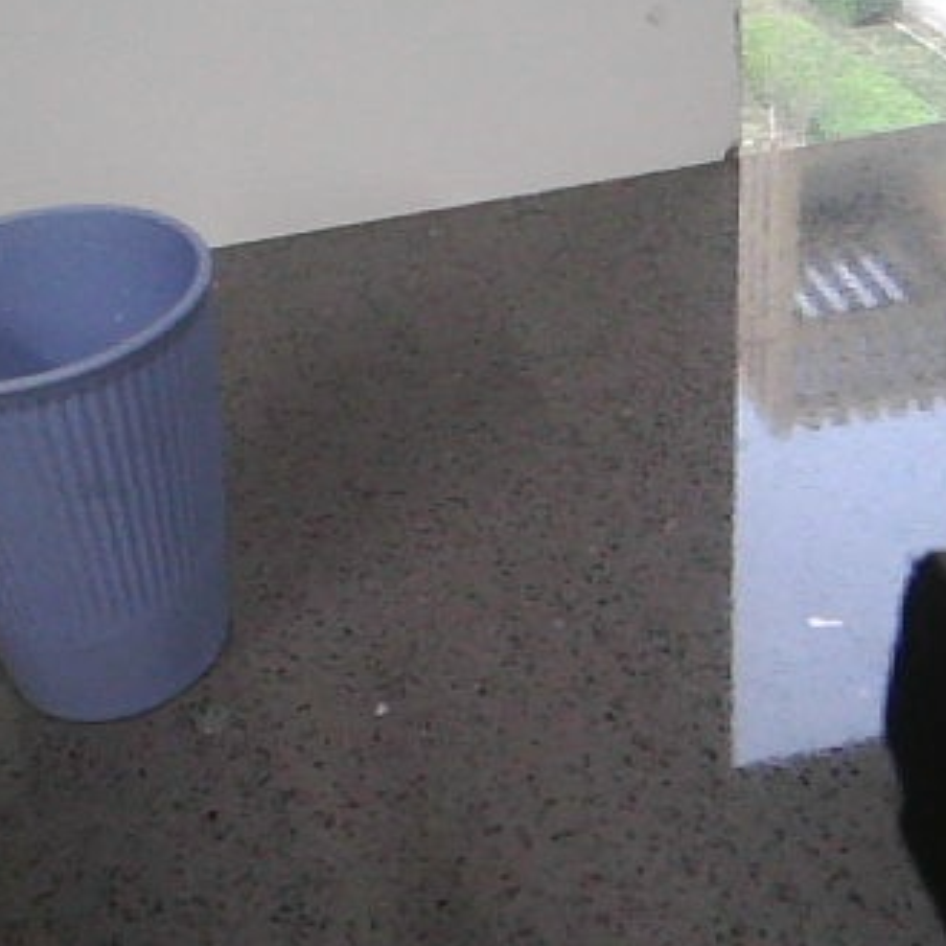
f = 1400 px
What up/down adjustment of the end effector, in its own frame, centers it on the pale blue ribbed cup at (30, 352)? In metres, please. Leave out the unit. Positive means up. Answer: -0.070
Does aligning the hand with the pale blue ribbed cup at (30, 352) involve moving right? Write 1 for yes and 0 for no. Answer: 0
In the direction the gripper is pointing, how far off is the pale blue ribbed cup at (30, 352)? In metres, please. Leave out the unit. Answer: 0.225
